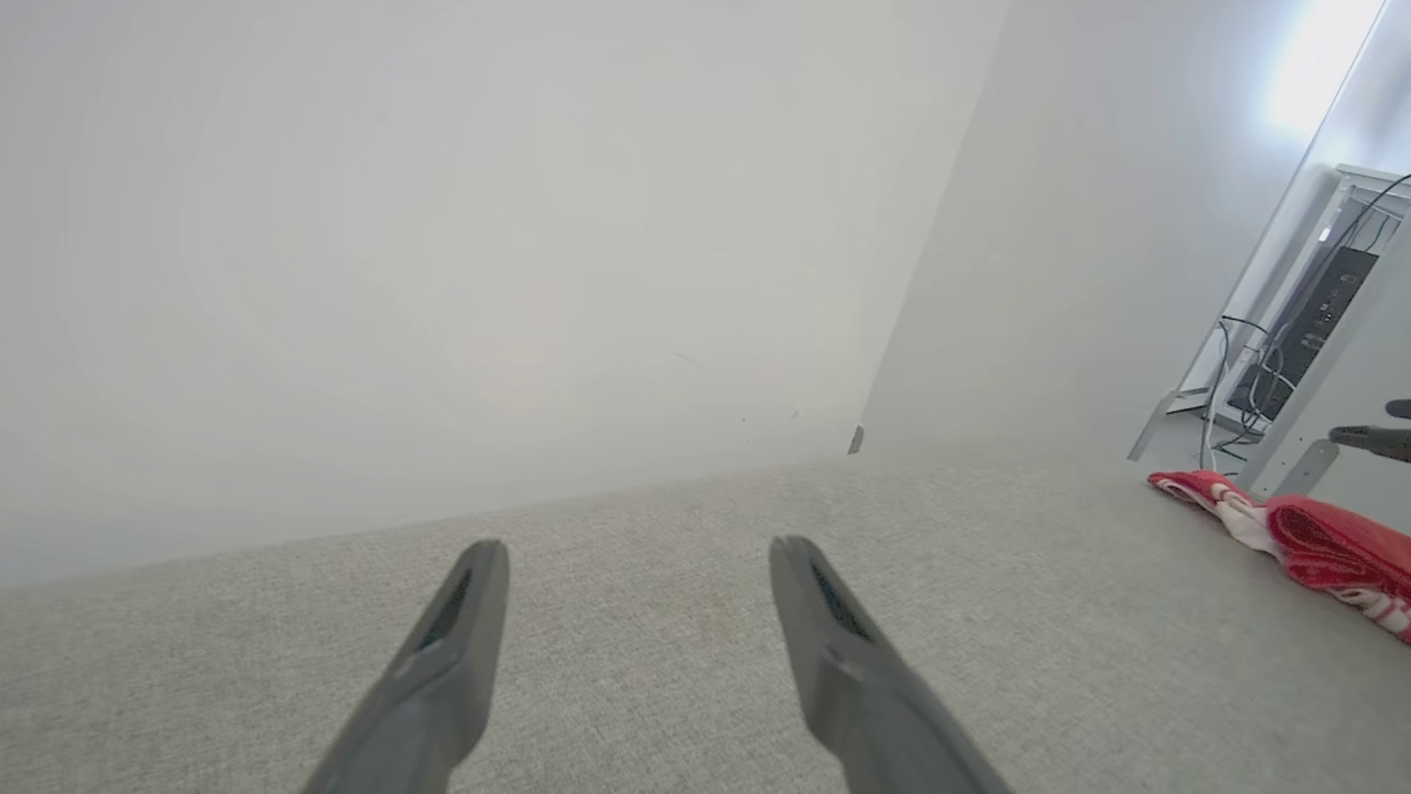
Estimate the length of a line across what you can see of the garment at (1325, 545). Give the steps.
Physical span ≈ 5.1 cm
Edges: (1304, 586), (1344, 510)
Apparent span = sqrt((1344 - 1304)^2 + (586 - 510)^2) = 86 px
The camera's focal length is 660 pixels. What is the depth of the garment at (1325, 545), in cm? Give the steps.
Depth = focal length * physical span / apparent span = 660 * 5.1 / 86 = 39.1 cm
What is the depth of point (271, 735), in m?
0.20
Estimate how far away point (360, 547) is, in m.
0.28
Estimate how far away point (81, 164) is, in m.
0.29
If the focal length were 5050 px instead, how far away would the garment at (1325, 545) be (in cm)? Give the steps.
Depth = focal length * physical span / apparent span = 5050 * 5.1 / 86 = 299.5 cm
